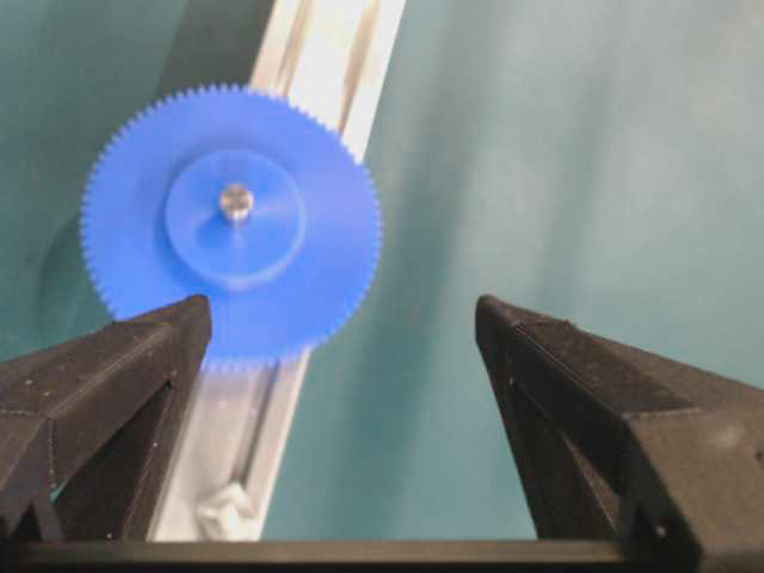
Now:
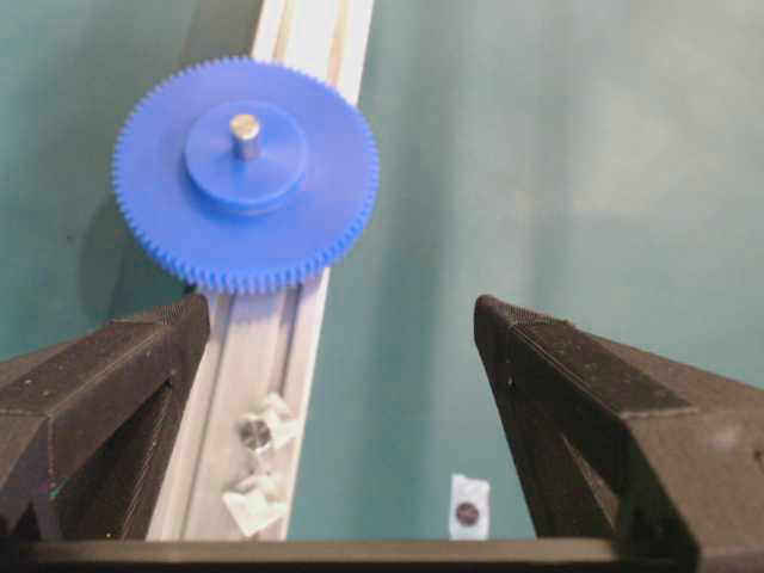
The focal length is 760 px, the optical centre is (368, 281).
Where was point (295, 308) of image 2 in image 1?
[270, 385]
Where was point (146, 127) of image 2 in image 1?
[123, 164]
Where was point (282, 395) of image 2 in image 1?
[245, 485]
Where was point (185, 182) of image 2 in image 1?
[164, 242]
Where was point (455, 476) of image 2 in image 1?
out of view
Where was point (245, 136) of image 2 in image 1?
[235, 214]
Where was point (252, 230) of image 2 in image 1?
[232, 306]
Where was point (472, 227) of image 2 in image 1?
[472, 291]
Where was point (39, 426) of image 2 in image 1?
on the gripper
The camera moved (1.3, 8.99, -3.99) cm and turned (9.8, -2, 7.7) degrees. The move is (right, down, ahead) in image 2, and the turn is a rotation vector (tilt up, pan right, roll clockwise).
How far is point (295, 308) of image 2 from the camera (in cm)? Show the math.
Match in image 1: (270, 385)
Lens distortion: small
Without the rotation = (270, 385) rotated by (-9.8, 2, -7.7) degrees = (318, 532)
Disparity in y = 532 - 308 = 224 px
Pixels from centre = 532 - 281 = 251 px
Depth = (focal length · move down - pixels from centre · move ahead) / disparity = (760 · 8.99 - 251 · (-3.99)) / 224 = (6832.4 - (-1001.49)) / 224 = 7833.89 / 224 = 35.0 cm
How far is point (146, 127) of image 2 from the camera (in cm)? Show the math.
Match in image 1: (123, 164)
Lens distortion: small
Without the rotation = (123, 164) rotated by (-9.8, 2, -7.7) degrees = (149, 326)
Disparity in y = 326 - 127 = 199 px
Pixels from centre = 326 - 281 = 45 px
Depth = (focal length · move down - pixels from centre · move ahead) / disparity = (760 · 8.99 - 45 · (-3.99)) / 199 = (6832.4 - (-179.55)) / 199 = 7011.95 / 199 = 35.2 cm
